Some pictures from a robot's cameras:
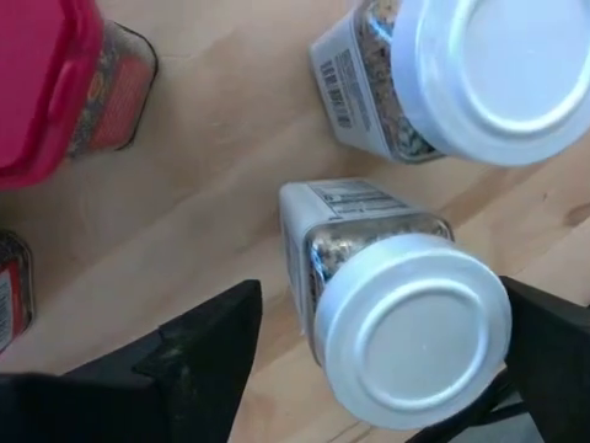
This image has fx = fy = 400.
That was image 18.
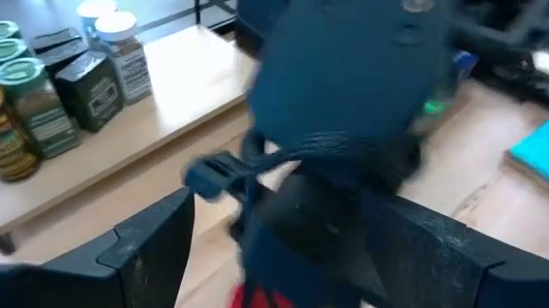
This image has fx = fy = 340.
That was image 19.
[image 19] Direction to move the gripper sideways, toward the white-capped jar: left.
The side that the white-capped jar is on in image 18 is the right.
